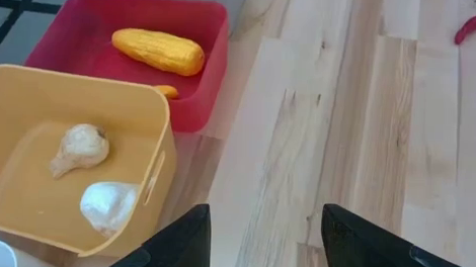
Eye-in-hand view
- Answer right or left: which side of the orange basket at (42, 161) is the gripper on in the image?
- right
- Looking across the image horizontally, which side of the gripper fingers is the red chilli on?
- right
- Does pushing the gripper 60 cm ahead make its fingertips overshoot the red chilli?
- yes
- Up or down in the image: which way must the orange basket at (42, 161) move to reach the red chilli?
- up
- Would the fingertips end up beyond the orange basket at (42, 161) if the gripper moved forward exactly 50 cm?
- yes
